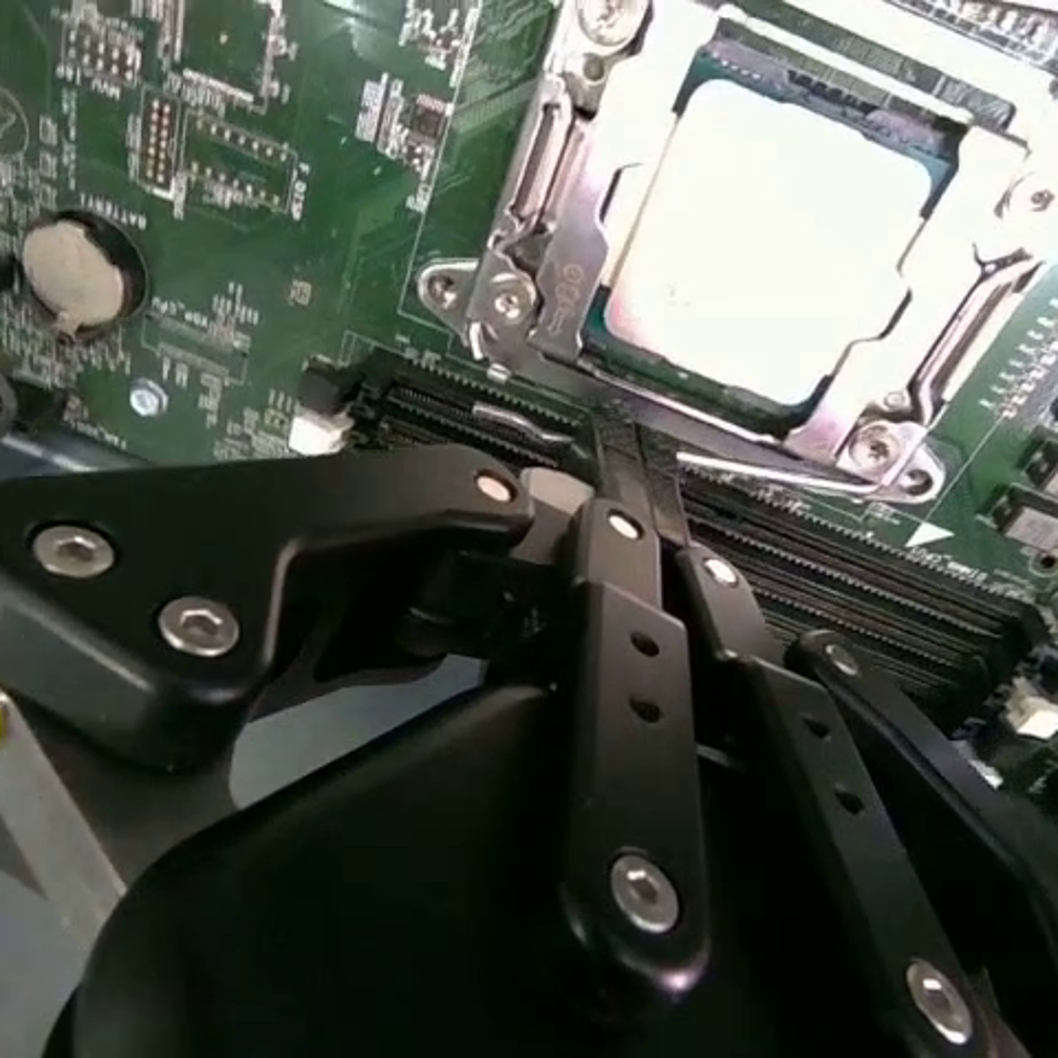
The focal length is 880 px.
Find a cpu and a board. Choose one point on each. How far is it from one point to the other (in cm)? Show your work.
Cpu: pixel (785, 232), depth ≈ 13.5 cm
Board: pixel (225, 199), depth ≈ 15.5 cm
Gap in the image plane ≈ 9.5 cm
Depth gap = 15.5 − 13.5 = 2.0 cm
Distance = √(gap in the image plane² + depth gap²) = √(9.5² + 2.0²) = 9.7 cm
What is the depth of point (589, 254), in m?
0.143
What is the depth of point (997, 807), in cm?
9.8
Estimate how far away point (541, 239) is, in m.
0.145
